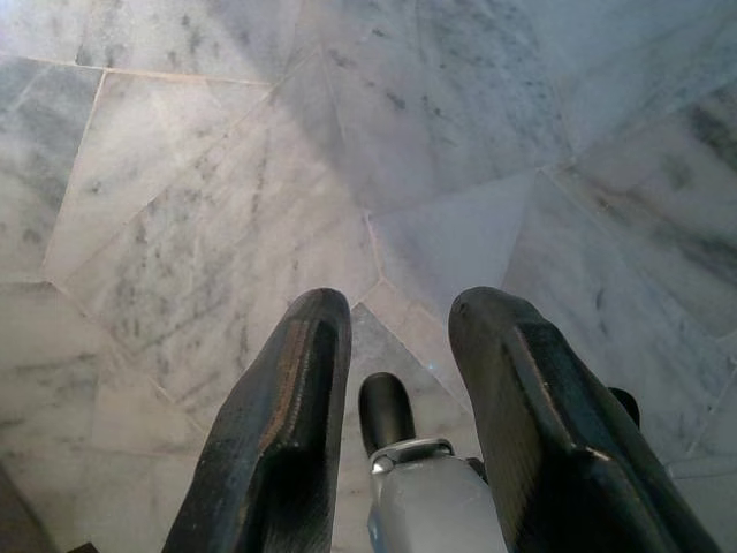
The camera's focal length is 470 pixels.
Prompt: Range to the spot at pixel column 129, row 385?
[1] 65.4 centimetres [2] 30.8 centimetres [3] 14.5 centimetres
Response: [1]

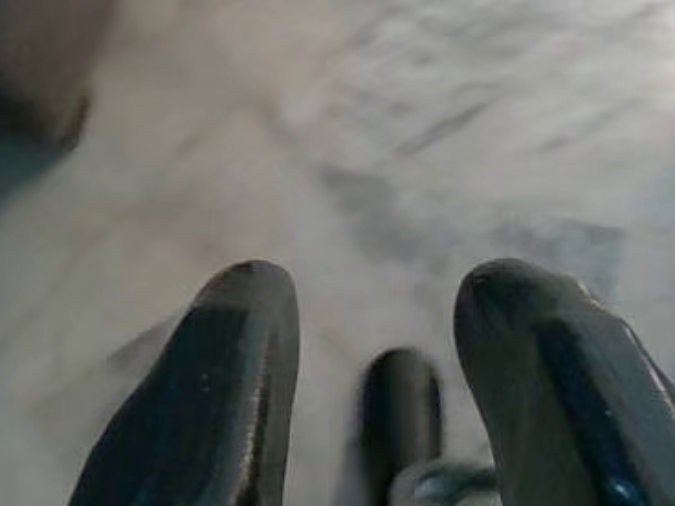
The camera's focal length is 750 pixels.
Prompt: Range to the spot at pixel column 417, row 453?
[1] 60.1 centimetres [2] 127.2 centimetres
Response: [1]

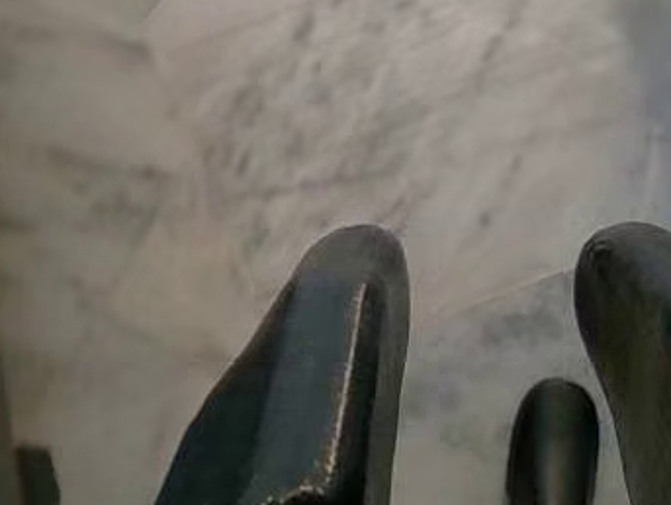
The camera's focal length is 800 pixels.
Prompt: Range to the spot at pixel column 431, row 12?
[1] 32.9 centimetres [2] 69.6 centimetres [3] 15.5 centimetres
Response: [2]

